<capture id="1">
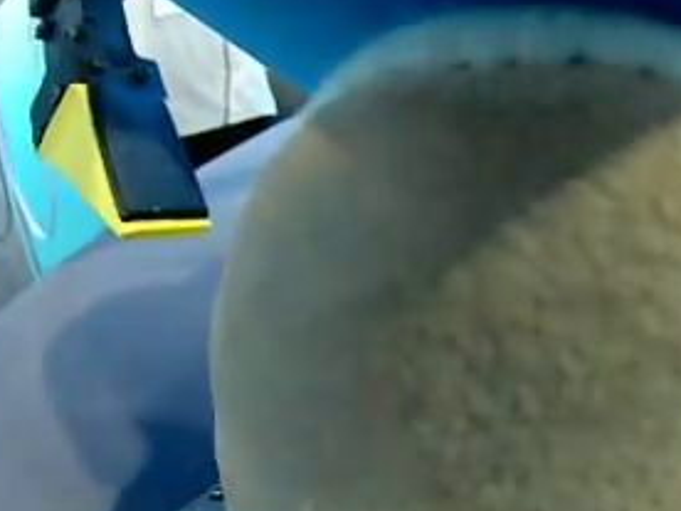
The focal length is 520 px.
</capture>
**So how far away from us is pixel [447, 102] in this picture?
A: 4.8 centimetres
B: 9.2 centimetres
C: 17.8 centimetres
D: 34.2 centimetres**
A

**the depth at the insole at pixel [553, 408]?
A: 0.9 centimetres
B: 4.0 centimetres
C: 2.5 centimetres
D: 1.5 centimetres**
B

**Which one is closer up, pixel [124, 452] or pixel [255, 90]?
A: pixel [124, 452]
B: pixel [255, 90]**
A

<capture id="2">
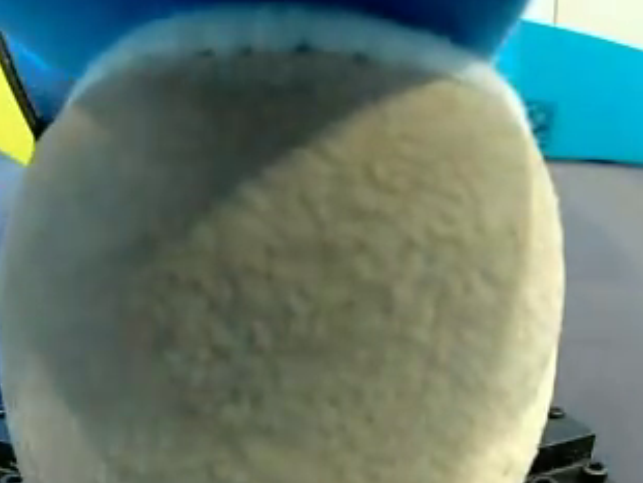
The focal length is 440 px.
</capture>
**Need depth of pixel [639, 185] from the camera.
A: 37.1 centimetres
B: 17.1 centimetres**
A

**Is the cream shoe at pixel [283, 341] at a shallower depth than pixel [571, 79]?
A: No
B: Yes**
B

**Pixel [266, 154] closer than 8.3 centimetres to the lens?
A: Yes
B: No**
A

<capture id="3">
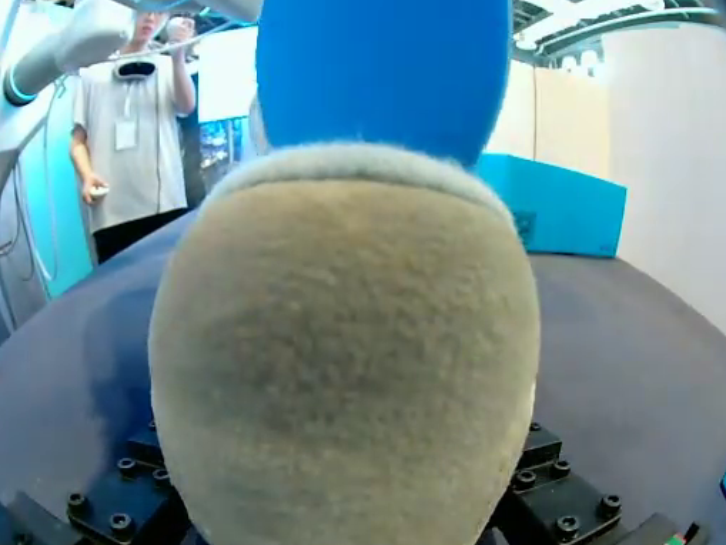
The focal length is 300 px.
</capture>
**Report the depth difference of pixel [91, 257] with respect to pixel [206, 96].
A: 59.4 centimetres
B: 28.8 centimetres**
B

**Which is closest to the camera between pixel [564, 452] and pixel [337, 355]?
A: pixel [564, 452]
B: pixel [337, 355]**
B

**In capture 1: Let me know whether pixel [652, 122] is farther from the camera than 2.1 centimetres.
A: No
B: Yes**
B

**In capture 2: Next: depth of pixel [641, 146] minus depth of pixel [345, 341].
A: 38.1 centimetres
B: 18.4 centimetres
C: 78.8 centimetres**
A

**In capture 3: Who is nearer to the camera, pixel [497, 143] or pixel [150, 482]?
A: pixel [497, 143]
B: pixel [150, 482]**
B

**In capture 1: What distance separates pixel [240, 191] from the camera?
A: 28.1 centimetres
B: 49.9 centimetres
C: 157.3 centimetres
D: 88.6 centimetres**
B

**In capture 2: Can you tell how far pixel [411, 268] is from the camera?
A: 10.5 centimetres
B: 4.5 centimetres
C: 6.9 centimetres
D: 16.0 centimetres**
B

